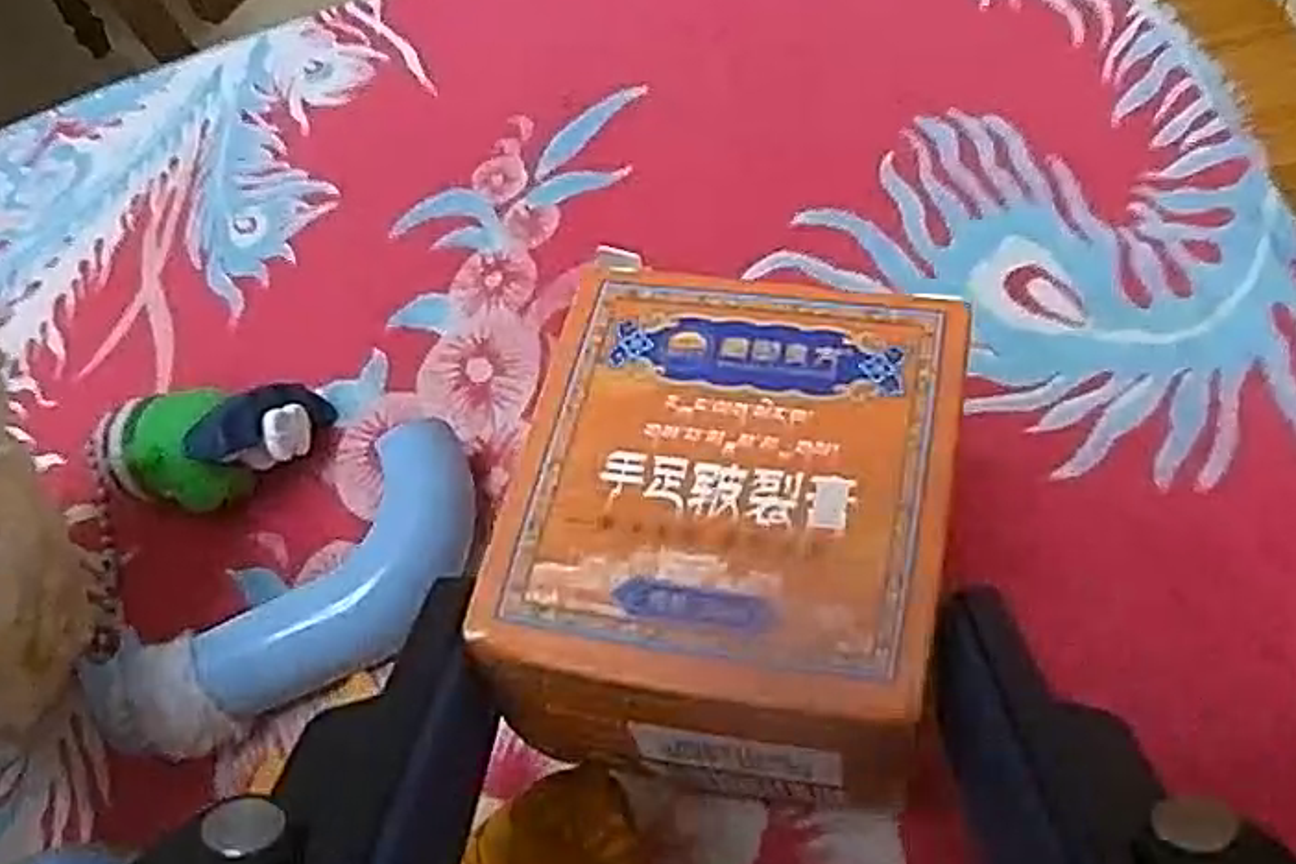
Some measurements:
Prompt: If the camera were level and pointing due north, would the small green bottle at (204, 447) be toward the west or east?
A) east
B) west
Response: B)

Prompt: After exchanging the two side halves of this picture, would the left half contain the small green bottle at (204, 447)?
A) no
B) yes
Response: A)

